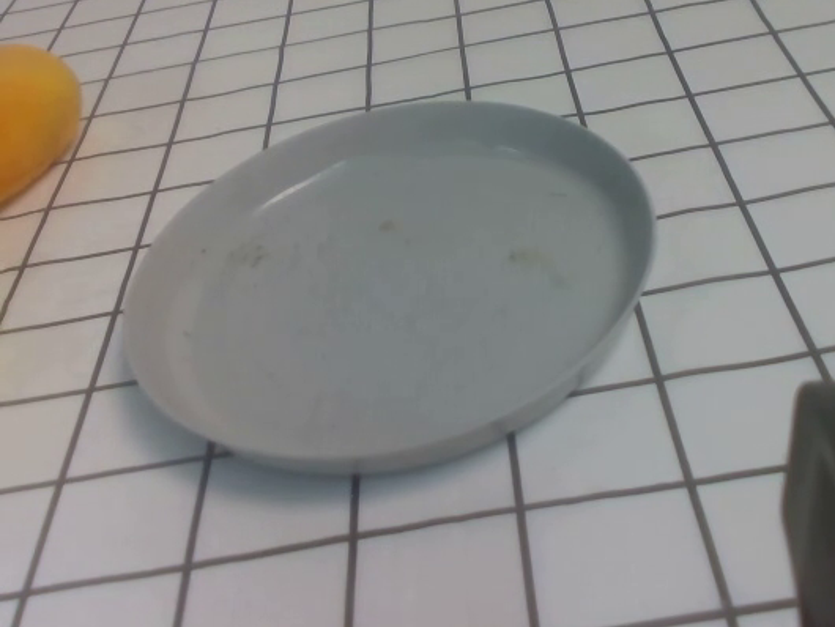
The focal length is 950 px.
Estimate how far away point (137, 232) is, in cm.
43.9
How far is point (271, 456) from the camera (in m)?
0.292
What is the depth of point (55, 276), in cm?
42.4
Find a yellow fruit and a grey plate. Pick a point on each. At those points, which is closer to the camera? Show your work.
Yellow fruit: pixel (40, 89), depth ~ 48.1 cm
Grey plate: pixel (400, 282), depth ~ 37.0 cm
Depths: 37.0 < 48.1
Closer to the camera: grey plate
